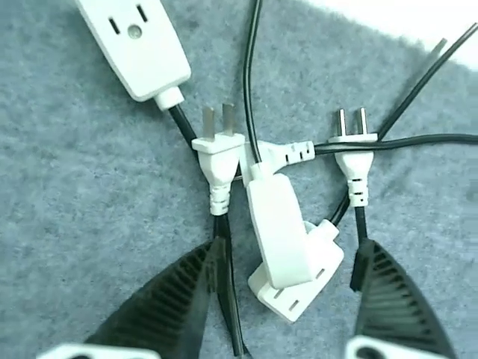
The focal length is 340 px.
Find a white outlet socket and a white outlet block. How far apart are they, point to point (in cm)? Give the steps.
White outlet socket: at (138, 45), depth ≈ 13.9 cm
White outlet block: at (287, 247), depth ≈ 15.3 cm
Offset in the image plane ≈ 10.7 cm
Depth offset = 15.3 − 13.9 = 1.4 cm
Straight-line distance = √(offset in the image plane² + depth offset²) = √(10.7² + 1.4²) = 10.8 cm
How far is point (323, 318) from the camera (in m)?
0.22
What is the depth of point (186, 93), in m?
0.17
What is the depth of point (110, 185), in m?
0.17
